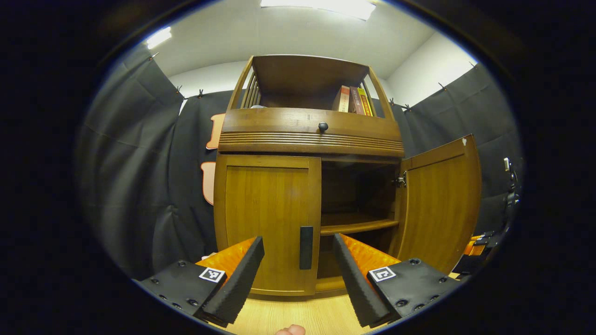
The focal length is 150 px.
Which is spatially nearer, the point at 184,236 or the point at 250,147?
the point at 250,147

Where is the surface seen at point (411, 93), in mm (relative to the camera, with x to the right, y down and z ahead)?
(1430, -1079, 1202)

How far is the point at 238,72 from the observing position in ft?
3.75

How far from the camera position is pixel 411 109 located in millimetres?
1006

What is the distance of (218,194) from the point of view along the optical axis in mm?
340

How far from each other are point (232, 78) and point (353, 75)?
113.2 cm

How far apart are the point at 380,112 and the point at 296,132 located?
91.9 centimetres

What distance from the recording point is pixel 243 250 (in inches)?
4.35

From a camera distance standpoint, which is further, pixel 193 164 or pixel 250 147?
pixel 193 164

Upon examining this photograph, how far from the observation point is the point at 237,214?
0.34 meters

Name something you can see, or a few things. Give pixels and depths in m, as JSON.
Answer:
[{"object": "shelf", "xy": [358, 225], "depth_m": 0.398}, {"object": "wooden shoe cabinet", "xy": [312, 139], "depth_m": 0.380}]

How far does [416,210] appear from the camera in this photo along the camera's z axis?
0.30 metres

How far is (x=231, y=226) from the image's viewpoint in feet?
1.09

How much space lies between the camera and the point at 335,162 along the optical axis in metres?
0.40

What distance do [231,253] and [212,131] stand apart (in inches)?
39.70

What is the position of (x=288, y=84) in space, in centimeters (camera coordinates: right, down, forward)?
(-4.8, -56.8, 74.0)

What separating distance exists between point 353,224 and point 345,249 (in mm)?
349

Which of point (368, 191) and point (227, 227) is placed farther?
point (368, 191)
